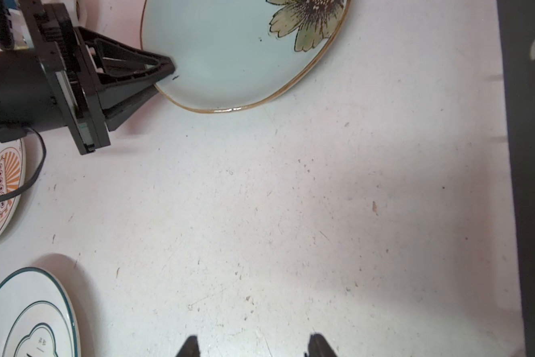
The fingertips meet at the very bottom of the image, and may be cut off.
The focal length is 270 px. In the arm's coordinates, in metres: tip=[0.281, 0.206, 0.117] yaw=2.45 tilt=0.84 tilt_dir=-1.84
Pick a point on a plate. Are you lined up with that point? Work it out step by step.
Plate: pixel (245, 17)
Going straight down, the gripper lands at: (322, 317)
Offset right in the picture ~ -0.055 m
Offset up in the picture ~ 0.248 m
Picture right, in the arm's axes = (cos(yaw), sin(yaw)) = (cos(2.45), sin(2.45)) = (-0.770, 0.638)
Picture up, in the arm's axes = (-sin(yaw), cos(yaw)) = (-0.638, -0.770)
Move = offset right * picture right + offset up * picture up = -0.055 * (-0.770, 0.638) + 0.248 * (-0.638, -0.770) = (-0.116, -0.226) m
New position = tip + move = (0.281, 0.206) + (-0.116, -0.226) = (0.165, -0.020) m
Distance to move = sqrt((-0.116)**2 + (-0.226)**2) = 0.254 m
Lined up (within 0.02 m)? 0.254 >= 0.02, so no
